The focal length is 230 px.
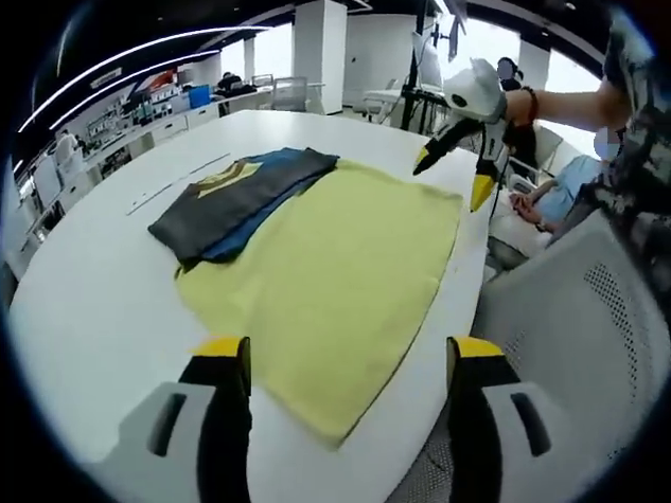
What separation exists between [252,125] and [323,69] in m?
4.007

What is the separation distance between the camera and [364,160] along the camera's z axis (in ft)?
1.374

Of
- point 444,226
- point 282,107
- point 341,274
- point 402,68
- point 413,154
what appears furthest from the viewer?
point 402,68

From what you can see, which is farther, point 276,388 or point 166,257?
point 166,257

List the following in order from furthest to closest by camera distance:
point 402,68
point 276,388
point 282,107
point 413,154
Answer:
point 402,68, point 282,107, point 413,154, point 276,388

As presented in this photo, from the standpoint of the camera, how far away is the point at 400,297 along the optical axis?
0.203 meters

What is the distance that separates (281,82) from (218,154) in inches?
106.68

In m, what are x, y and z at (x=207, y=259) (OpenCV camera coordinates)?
(-0.147, 0.010, 0.226)

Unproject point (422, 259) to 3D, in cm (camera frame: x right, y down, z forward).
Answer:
(9.6, 1.0, 23.5)

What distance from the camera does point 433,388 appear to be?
14.2 cm

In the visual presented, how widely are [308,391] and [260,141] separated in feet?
1.900

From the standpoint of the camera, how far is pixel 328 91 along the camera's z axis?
3.667 metres

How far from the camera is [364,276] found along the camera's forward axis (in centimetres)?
21.9

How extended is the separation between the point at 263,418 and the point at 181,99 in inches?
121.06

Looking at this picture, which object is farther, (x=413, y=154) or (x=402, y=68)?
(x=402, y=68)

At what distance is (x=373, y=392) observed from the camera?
142 millimetres

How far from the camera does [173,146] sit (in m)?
0.598

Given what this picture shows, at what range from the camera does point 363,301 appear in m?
0.199

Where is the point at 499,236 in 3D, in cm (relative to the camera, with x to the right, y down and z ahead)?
(69.6, -5.9, 76.4)

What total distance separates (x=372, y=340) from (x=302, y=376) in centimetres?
6.4

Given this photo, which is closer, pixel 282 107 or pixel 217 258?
pixel 217 258

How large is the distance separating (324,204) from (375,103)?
305.1 cm

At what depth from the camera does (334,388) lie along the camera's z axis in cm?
14.5
